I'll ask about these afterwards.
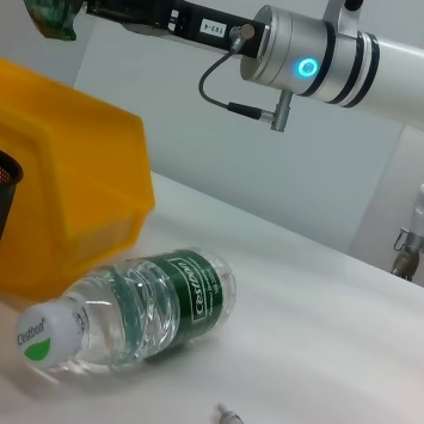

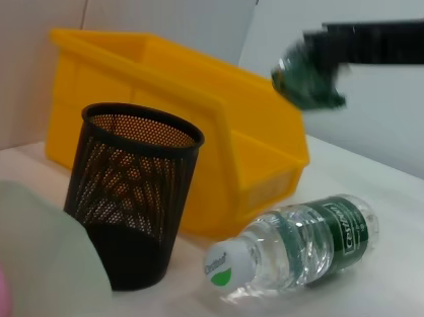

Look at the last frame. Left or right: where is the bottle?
right
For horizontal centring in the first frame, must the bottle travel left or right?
right
